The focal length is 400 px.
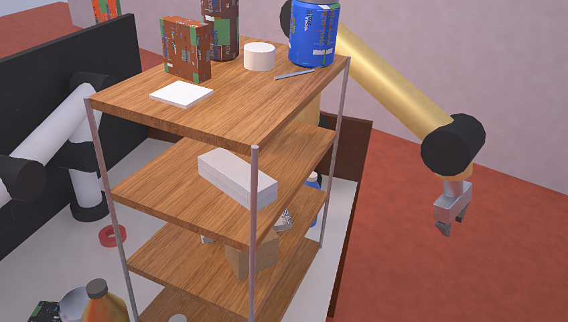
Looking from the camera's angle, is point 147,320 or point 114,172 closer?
point 147,320

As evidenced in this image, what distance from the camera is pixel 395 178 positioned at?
2.545 meters

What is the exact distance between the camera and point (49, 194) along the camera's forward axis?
104.1 cm

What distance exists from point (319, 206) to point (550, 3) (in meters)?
2.068

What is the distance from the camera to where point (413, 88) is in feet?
2.853

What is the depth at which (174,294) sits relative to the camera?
86.7 cm

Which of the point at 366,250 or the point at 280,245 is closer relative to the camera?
the point at 280,245

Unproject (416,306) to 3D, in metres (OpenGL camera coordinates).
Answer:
(0.571, -0.626, -1.735)

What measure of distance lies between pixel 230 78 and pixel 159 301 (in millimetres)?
511

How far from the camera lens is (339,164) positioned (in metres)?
1.271

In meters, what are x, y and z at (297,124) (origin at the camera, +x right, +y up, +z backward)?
(0.030, 0.079, -0.865)

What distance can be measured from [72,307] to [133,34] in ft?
2.757

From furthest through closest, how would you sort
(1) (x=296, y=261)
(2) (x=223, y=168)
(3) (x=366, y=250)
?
(3) (x=366, y=250), (1) (x=296, y=261), (2) (x=223, y=168)

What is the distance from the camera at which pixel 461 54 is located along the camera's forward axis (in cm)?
250.7

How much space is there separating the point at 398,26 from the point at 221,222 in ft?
8.005

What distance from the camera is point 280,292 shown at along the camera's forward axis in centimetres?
88.7

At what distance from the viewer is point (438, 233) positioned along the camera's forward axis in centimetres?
213.1

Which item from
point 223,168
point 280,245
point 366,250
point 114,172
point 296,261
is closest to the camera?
point 223,168

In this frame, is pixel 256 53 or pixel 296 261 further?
pixel 296 261

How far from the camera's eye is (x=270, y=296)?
0.877 m

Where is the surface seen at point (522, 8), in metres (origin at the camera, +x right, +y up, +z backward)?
(1.321, 0.845, -2.230)

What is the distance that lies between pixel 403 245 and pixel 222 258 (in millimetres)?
1504

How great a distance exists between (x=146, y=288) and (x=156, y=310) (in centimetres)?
8.1
